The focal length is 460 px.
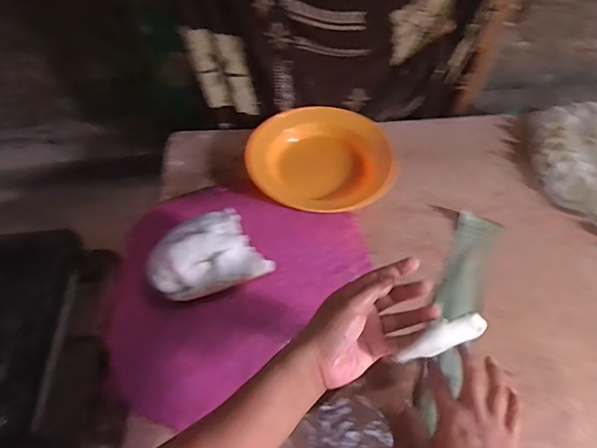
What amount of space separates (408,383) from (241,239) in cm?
25.5

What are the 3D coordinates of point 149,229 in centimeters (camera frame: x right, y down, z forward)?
(-21.1, 0.5, 65.2)

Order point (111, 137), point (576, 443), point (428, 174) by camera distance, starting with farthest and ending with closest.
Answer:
point (111, 137) → point (428, 174) → point (576, 443)

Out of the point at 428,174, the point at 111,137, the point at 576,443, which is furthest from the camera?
the point at 111,137

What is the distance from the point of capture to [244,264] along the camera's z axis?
1.867ft

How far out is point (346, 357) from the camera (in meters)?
0.45

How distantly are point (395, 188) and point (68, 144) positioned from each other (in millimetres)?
657

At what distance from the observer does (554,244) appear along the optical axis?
2.136 feet

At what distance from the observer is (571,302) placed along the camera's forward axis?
605 mm

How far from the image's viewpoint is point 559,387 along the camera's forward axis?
1.787 feet

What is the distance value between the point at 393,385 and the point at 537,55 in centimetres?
73.5

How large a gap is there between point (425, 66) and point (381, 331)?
456 millimetres

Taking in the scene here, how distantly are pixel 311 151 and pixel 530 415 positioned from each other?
1.466 ft

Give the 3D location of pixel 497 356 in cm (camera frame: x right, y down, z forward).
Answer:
(23.5, 15.4, 56.1)

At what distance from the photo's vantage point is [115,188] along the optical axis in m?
0.98

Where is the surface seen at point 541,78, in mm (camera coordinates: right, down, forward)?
(506, -306, 947)

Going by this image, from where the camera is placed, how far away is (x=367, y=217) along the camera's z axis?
2.170 ft

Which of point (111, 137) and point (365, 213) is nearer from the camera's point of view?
point (365, 213)

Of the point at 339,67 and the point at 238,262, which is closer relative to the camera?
the point at 238,262

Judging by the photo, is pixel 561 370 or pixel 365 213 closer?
pixel 561 370

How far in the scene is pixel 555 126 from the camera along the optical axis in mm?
747

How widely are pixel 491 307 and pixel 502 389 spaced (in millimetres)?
131

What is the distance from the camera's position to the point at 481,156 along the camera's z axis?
29.01 inches
